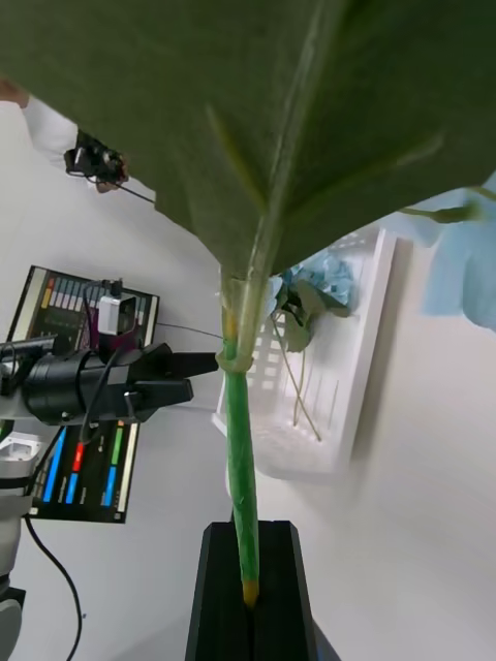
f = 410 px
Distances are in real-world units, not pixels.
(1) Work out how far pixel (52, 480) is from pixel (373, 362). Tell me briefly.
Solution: I'd say 66.4in.
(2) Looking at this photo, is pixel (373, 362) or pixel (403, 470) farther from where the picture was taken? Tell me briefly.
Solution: My answer is pixel (373, 362).
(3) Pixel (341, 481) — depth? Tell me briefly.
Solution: I'd estimate 21.5in.
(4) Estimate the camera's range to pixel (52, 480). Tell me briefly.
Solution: Pixel (52, 480) sits about 68.9in away.
